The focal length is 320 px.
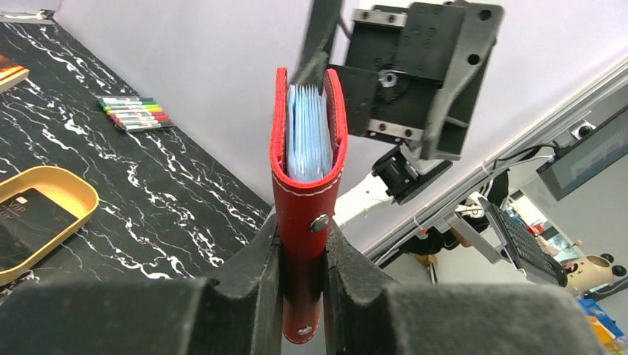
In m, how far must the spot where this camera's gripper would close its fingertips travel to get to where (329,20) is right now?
0.155

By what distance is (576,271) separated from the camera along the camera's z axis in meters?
2.315

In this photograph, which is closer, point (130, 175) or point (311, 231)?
point (311, 231)

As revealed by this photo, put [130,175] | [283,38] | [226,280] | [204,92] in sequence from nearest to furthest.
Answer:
[226,280] < [130,175] < [283,38] < [204,92]

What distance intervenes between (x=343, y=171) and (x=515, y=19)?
48.0 cm

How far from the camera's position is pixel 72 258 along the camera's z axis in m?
0.454

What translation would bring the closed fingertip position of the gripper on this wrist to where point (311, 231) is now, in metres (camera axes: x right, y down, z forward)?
(0.003, -0.002, -0.054)

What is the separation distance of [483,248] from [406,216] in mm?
224

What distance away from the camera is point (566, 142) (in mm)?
677

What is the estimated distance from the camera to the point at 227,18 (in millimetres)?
730

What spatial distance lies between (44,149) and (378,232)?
754mm

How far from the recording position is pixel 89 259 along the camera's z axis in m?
0.469

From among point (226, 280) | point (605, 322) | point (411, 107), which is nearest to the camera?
point (226, 280)

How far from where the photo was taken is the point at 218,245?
0.658 m

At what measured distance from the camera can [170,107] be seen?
0.849 metres

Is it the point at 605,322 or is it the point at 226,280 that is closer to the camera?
the point at 226,280

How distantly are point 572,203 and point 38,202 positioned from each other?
12.709ft

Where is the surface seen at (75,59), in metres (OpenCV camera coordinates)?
(-0.546, -0.285, 0.742)

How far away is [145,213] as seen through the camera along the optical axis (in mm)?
590

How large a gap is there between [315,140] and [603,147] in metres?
0.774

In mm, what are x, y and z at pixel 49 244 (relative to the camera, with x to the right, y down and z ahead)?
(-333, 82, 406)

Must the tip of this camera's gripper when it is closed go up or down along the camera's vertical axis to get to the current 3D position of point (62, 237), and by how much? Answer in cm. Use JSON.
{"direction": "down", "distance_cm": 5.9}

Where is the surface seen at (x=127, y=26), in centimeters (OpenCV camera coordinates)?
(-44.9, -38.4, 78.7)

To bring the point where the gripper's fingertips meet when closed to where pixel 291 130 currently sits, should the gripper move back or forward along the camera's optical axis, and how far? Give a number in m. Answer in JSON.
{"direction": "back", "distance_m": 0.050}

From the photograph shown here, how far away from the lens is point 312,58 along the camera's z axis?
20.8cm

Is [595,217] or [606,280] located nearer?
[606,280]
